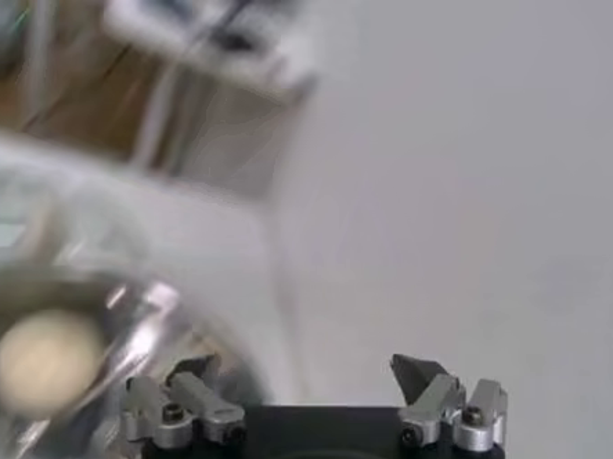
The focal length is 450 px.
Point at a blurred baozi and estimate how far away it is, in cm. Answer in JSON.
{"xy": [46, 362], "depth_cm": 35.5}
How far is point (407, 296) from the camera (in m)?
0.50
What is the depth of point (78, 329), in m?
0.38
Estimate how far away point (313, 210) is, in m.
0.75
